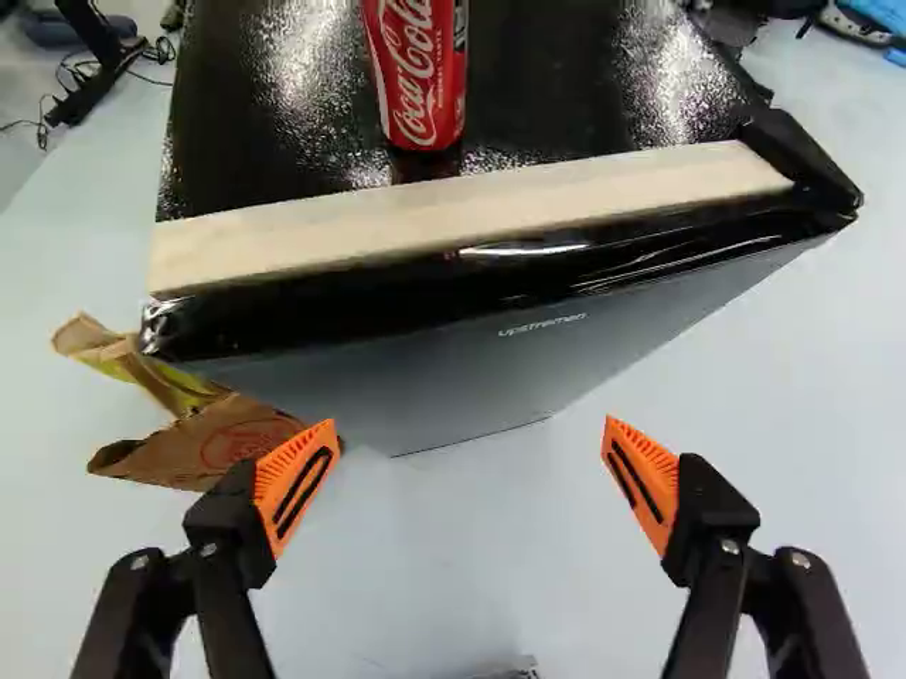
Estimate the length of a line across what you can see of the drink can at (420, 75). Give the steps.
Physical size ≈ 5.7 cm
Opposite edges: (374, 75), (466, 75)
Size in pixels = 466 − 374 = 92 px
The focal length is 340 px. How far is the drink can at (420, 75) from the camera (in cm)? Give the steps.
Distance from the camera = focal length × physical size / size in pixels = 340 × 5.7 / 92 = 21.1 cm
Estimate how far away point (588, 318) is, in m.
0.28
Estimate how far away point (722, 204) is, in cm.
23.7
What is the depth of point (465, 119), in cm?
25.0
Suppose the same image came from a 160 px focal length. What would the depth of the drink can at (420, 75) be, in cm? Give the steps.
Distance from the camera = focal length × physical size / size in pixels = 160 × 5.7 / 92 = 9.9 cm
